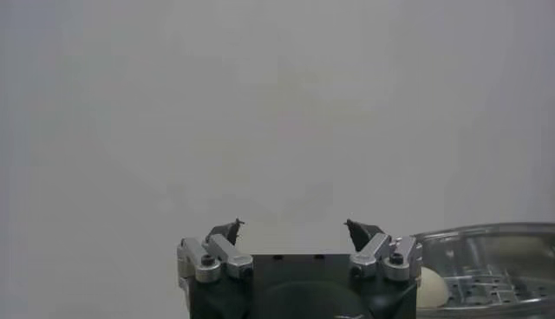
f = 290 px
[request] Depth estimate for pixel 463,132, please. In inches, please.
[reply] Estimated at 19.7 inches.
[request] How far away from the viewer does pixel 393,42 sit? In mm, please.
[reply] Roughly 482 millimetres from the viewpoint.
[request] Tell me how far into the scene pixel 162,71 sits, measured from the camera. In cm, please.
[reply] The camera is 46.4 centimetres from pixel 162,71.
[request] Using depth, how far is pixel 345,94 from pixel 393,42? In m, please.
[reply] roughly 0.119 metres
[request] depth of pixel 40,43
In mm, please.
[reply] Estimated at 447 millimetres.
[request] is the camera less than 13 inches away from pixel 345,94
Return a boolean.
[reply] false
